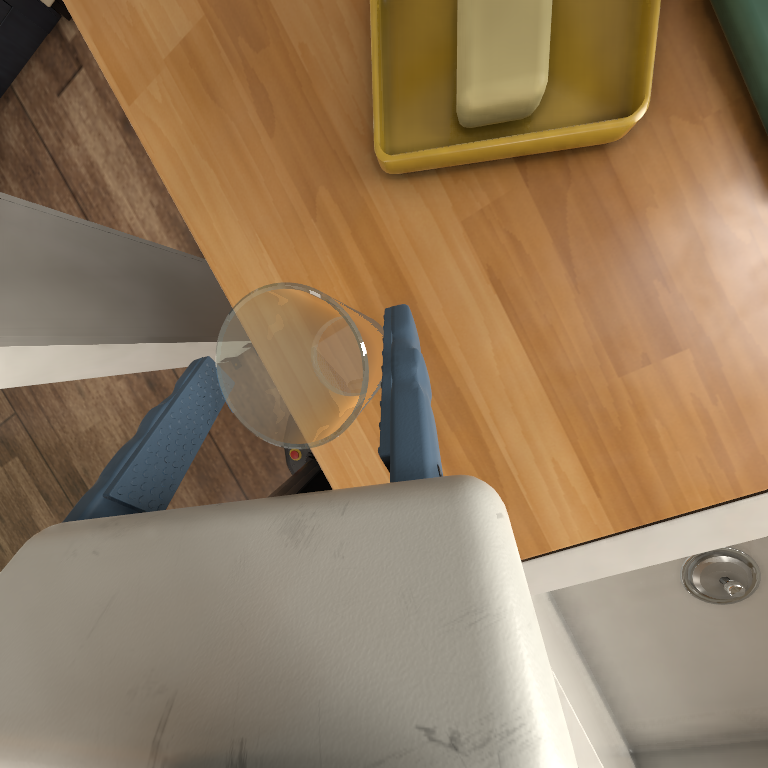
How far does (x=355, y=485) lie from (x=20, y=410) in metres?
2.517

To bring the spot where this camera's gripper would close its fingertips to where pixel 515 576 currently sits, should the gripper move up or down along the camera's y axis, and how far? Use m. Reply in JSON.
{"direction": "down", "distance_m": 0.056}

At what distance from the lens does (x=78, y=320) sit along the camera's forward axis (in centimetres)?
64.2

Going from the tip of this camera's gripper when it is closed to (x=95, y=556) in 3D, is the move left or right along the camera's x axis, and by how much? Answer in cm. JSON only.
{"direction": "left", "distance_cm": 7.0}

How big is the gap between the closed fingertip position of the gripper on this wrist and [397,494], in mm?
93

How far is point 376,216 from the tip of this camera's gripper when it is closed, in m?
0.102

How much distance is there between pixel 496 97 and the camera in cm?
14.3

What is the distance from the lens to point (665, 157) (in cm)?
15.4

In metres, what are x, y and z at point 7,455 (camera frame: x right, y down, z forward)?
(-2.302, 0.437, 1.719)

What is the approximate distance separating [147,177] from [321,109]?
5.299 ft

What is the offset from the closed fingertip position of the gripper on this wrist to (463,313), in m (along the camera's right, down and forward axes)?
(0.050, -0.020, 0.054)

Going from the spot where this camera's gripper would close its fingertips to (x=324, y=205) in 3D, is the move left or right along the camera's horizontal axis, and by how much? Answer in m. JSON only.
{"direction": "left", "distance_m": 0.044}

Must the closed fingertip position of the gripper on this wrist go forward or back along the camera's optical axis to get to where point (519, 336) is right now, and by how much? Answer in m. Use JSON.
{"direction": "forward", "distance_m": 0.049}

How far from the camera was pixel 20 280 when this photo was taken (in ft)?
1.905

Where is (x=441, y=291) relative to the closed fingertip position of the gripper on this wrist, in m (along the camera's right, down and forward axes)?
(0.036, -0.035, 0.054)

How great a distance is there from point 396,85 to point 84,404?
2139 mm

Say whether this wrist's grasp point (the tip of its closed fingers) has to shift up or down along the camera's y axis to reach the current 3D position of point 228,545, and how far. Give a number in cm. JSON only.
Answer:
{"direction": "down", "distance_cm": 6.0}

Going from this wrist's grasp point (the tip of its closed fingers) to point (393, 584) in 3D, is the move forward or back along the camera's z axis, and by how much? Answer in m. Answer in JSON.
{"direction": "back", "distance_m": 0.090}

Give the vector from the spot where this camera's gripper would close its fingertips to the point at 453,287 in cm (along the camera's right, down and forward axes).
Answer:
(4.3, -3.7, 5.2)

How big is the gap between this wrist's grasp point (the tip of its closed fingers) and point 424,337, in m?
0.067
